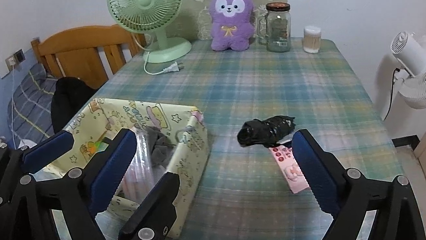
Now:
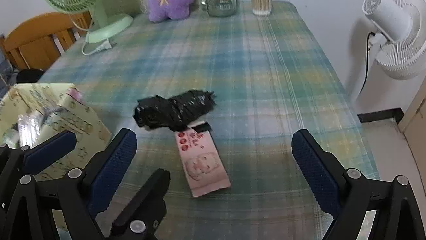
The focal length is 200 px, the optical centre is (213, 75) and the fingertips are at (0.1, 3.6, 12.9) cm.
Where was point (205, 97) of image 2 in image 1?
[290, 121]
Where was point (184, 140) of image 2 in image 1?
[279, 153]
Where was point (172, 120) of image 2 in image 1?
[269, 139]
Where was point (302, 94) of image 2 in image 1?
[353, 120]
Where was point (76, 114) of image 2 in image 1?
[198, 133]
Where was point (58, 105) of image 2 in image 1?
[187, 125]
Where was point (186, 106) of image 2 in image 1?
[278, 128]
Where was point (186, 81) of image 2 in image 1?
[266, 108]
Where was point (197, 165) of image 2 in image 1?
[293, 171]
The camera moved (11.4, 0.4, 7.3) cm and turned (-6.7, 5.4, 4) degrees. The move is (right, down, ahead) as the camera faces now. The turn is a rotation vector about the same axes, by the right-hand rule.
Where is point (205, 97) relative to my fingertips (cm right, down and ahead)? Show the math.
Same point in image 1: (290, 121)
Lens distortion: too large to triangulate
Depth by eye ≈ 25.7 cm
Right of the camera = (x - centre x) · depth / focal length = (205 - 213) · 25.7 / 200 = -1.0 cm
Down from the camera = (y - centre y) · depth / focal length = (97 - 75) · 25.7 / 200 = 2.8 cm
From the fingertips = (right, down, depth) - fingertips = (-1.0, 2.8, 25.7) - (0.1, 3.6, 12.9) = (-1.1, -0.8, 12.8) cm
Is that point where the fingertips would close? no
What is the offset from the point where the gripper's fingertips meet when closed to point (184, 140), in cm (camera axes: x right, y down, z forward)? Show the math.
Same point in image 1: (279, 153)
Lens distortion: too large to triangulate
Depth by eye ≈ 22.4 cm
Right of the camera ≈ -3.5 cm
Down from the camera ≈ 7.6 cm
From the fingertips = (right, down, depth) - fingertips = (-3.5, 7.6, 22.4) - (0.1, 3.6, 12.9) = (-3.6, 4.0, 9.5) cm
Is that point where the fingertips would close? no
